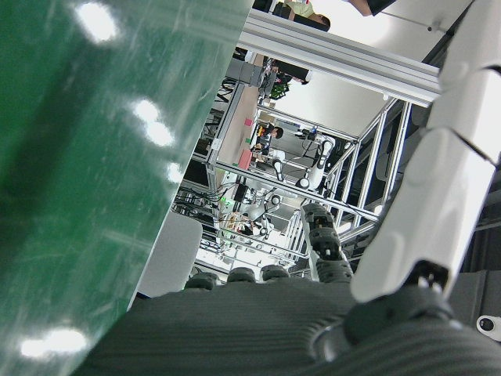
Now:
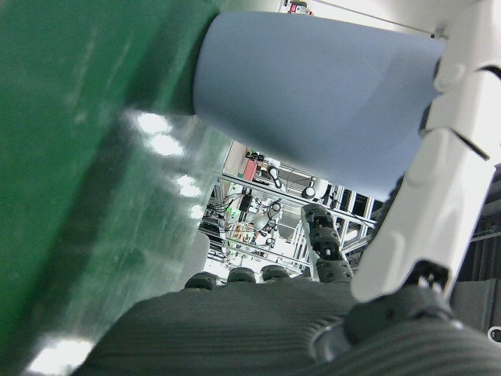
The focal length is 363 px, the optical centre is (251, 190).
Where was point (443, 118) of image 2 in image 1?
on the gripper
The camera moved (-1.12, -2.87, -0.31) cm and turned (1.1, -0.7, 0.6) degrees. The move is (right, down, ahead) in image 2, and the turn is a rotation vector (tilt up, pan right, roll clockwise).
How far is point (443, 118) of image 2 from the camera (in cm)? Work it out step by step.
In image 1: it moves with the camera, so can't triangulate
Depth by eye ~ 8.0 cm
